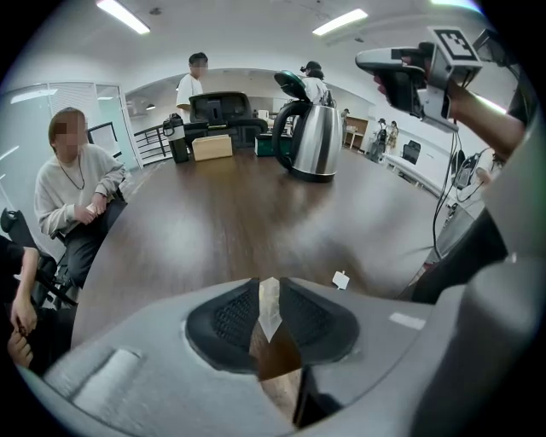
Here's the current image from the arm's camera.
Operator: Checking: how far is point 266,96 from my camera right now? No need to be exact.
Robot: 5.64 m
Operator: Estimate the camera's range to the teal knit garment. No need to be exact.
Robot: Not in the image
